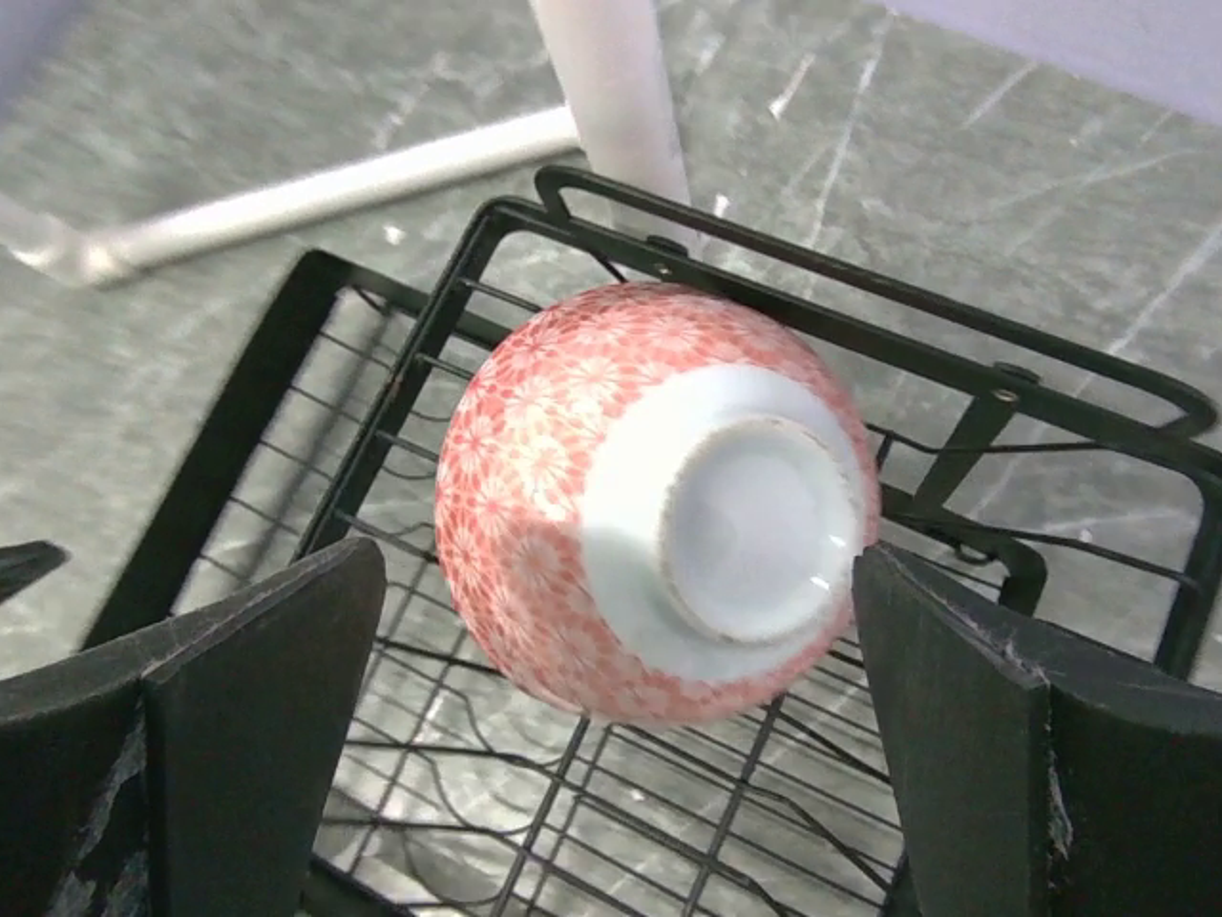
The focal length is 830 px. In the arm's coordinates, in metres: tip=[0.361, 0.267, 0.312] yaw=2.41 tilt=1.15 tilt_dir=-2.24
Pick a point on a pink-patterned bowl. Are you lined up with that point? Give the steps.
Pink-patterned bowl: at (659, 495)
Spot straight below the gripper: (633, 571)
Gap right in the image ≈ 0.006 m
Gap up in the image ≈ 0.014 m
Image right, in the arm's axes = (cos(yaw), sin(yaw)) = (cos(2.41), sin(2.41)) = (-0.744, 0.668)
Image up, in the arm's axes = (-sin(yaw), cos(yaw)) = (-0.668, -0.744)
Move = gap right × image right + gap up × image up = 0.006 × (-0.744, 0.668) + 0.014 × (-0.668, -0.744) = (-0.014, -0.006) m
New position = tip + move = (0.361, 0.267) + (-0.014, -0.006) = (0.347, 0.261) m
Distance to move = √((-0.014)² + (-0.006)²) = 0.015 m
Lined up (within 0.02 m)? 0.015 < 0.02, so yes
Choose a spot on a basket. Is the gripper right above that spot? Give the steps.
Basket: at (512, 807)
Spot straight below the gripper: (633, 571)
Gap right in the image ≈ -0.114 m
Gap up in the image ≈ -0.083 m
Image right, in the arm's axes = (cos(yaw), sin(yaw)) = (cos(2.41), sin(2.41)) = (-0.744, 0.668)
Image up, in the arm's axes = (-sin(yaw), cos(yaw)) = (-0.668, -0.744)
Move = gap right × image right + gap up × image up = -0.114 × (-0.744, 0.668) + (-0.083) × (-0.668, -0.744) = (0.140, -0.014) m
New position = tip + move = (0.361, 0.267) + (0.140, -0.014) = (0.501, 0.253) m
Distance to move = √(0.140² + (-0.014)²) = 0.141 m
Lined up (within 0.02 m)? 0.141 ≥ 0.02, so no
